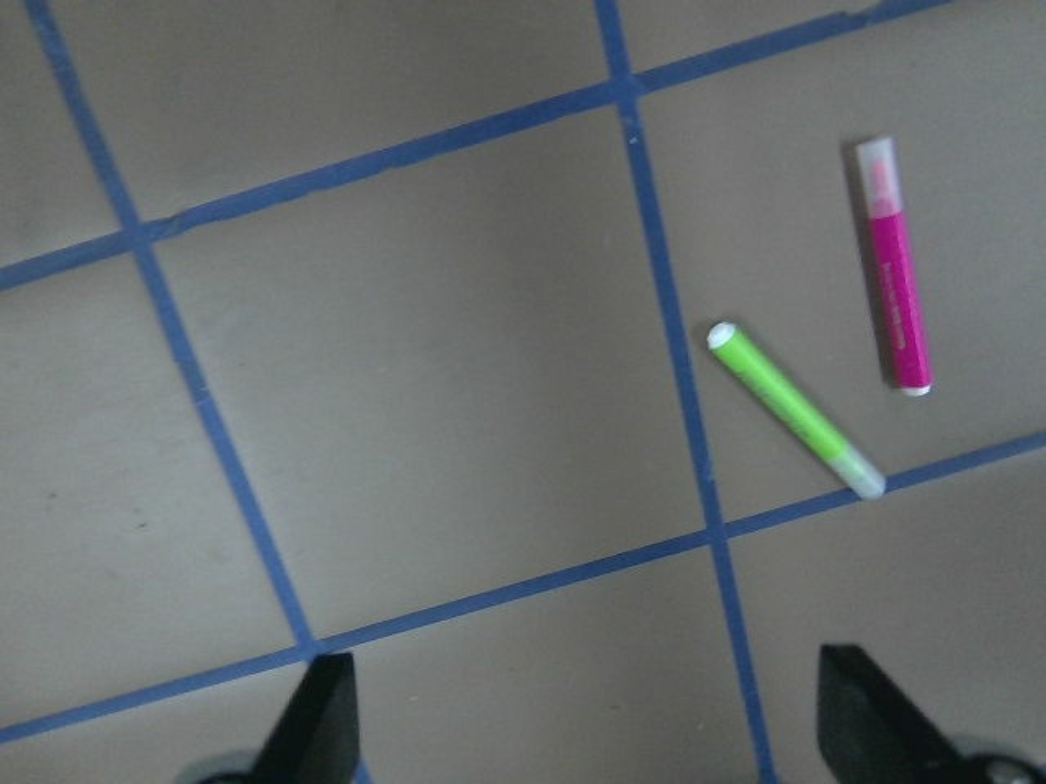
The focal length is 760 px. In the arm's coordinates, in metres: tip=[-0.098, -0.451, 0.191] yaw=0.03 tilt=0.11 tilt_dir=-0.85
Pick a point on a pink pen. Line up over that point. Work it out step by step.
Pink pen: pixel (888, 224)
Where the gripper would land: (520, 429)
Error right in the image ≈ 0.171 m
Error up in the image ≈ 0.091 m
Image right, in the arm's axes = (cos(yaw), sin(yaw)) = (cos(0.03), sin(0.03)) = (1.000, 0.030)
Image up, in the arm's axes = (-sin(yaw), cos(yaw)) = (-0.030, 1.000)
Move = error right × image right + error up × image up = 0.171 × (1.000, 0.030) + 0.091 × (-0.030, 1.000) = (0.168, 0.096) m
New position = tip + move = (-0.098, -0.451) + (0.168, 0.096) = (0.070, -0.355) m
Length of the move = √(0.168² + 0.096²) = 0.193 m
Lined up before moving (within 0.02 m)? 0.193 ≥ 0.02, so no
